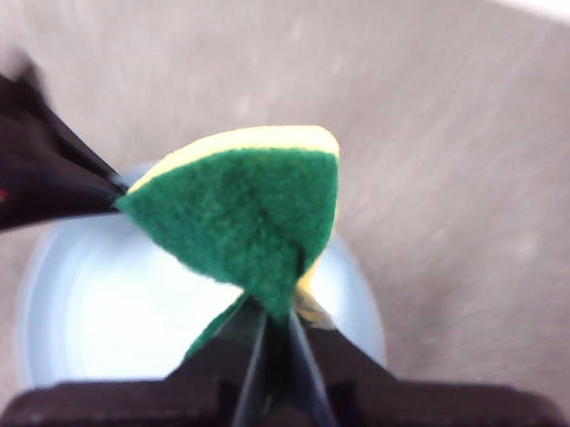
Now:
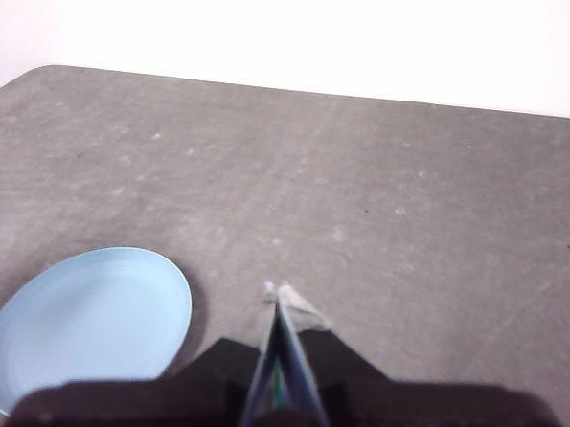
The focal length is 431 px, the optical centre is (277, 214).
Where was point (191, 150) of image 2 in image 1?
[336, 60]
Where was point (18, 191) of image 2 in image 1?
[126, 76]
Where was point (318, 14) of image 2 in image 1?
out of view
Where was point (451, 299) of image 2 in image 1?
out of view
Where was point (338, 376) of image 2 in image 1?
on the gripper
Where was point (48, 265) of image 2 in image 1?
hidden
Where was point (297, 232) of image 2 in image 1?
[471, 220]
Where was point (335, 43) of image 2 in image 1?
out of view
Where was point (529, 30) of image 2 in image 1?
out of view
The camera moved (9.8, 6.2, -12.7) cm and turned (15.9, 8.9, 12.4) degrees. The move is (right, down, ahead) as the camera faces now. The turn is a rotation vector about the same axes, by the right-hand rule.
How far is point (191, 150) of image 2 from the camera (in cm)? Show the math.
In image 1: (336, 60)
Lens distortion: small
Corrected for the turn = (336, 60) rotated by (-15.9, -8.9, -12.4) degrees = (248, 184)
Disparity in x = 248 - 191 = 57 px
Pixels from centre = 248 - 277 = -29 px
Depth = (focal length * move right - pixels from centre * move ahead) / disparity = (431 * 9.8 - (-29) * (-12.7)) / 57 = (4223.8 - 368.3) / 57 = 3855.5 / 57 = 67.6 cm
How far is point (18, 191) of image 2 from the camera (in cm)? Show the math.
In image 1: (126, 76)
Lens distortion: small
Corrected for the turn = (126, 76) rotated by (-15.9, -8.9, -12.4) degrees = (39, 238)
Disparity in y = 238 - 191 = 47 px
Pixels from centre = 238 - 214 = 24 px
Depth = (focal length * move down - pixels from centre * move ahead) / disparity = (431 * 6.2 - 24 * (-12.7)) / 47 = (2672.2 - (-304.8)) / 47 = 2977 / 47 = 63.3 cm
